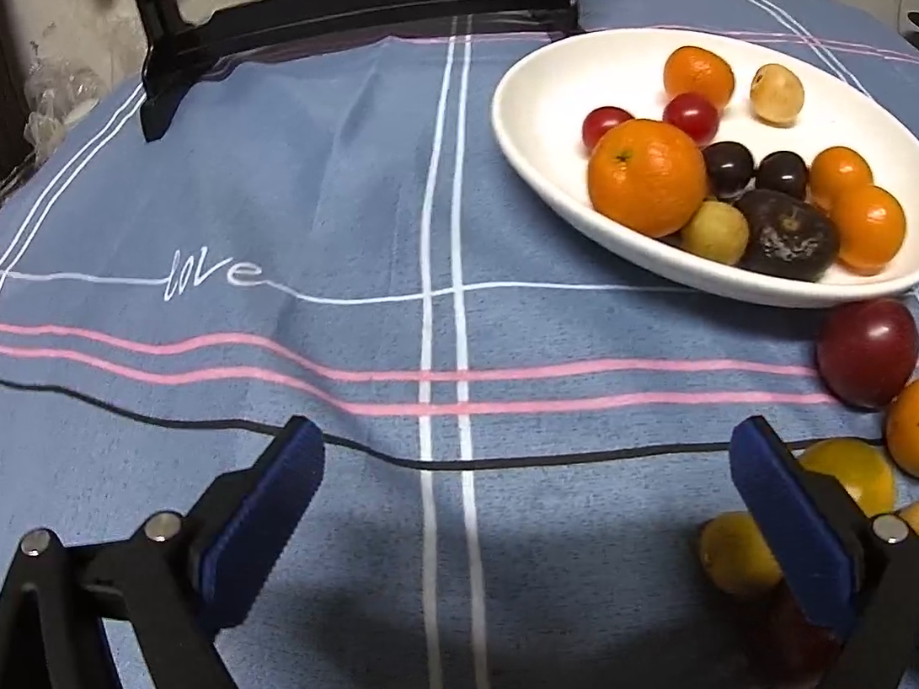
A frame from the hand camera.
0.081 metres of clearance, enough for the orange at (x=643, y=178)? Answer in JSON.

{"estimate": true}

how far between the dark fruit at (x=868, y=341) and the orange at (x=643, y=178)
Measure in metres. No need to be exact. Answer in JSON.

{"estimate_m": 0.10}

Could you estimate how far the dark fruit at (x=868, y=341) is from the camera? Measure in metres. No need to be exact. Answer in JSON.

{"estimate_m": 0.15}

